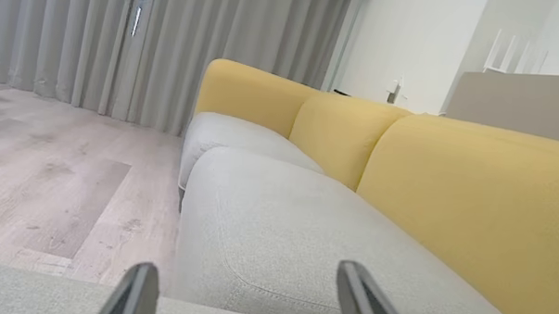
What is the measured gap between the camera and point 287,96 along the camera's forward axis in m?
2.844

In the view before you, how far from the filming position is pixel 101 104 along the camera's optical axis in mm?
3510

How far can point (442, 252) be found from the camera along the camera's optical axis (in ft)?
3.619

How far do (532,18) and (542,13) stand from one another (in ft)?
0.154

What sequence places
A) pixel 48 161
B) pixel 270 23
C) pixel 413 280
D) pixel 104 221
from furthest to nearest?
1. pixel 270 23
2. pixel 48 161
3. pixel 104 221
4. pixel 413 280

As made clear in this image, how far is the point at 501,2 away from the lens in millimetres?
1922

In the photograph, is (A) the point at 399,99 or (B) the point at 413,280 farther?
(A) the point at 399,99

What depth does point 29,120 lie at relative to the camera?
98.72 inches

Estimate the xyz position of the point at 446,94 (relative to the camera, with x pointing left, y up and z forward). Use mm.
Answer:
(-676, 247, 1972)

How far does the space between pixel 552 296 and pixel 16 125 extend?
2459 mm

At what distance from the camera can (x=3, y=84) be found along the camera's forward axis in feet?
10.893

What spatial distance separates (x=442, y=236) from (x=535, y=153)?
27.4 cm

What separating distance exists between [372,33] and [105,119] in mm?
1905

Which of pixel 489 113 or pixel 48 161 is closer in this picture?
pixel 489 113

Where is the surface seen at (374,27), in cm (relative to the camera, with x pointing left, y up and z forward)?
(-58.5, 79.6, 307.5)

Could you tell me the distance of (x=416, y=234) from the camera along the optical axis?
1.237 metres

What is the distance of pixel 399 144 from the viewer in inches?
61.62

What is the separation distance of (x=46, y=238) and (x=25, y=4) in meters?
2.731

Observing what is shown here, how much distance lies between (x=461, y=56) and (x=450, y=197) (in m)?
0.982

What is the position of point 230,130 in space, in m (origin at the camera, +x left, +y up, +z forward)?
(0.226, 0.118, 2.118)

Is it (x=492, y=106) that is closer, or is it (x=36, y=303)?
(x=36, y=303)

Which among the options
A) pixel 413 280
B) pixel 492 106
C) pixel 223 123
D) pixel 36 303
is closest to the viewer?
pixel 36 303

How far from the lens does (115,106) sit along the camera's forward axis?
11.595 ft
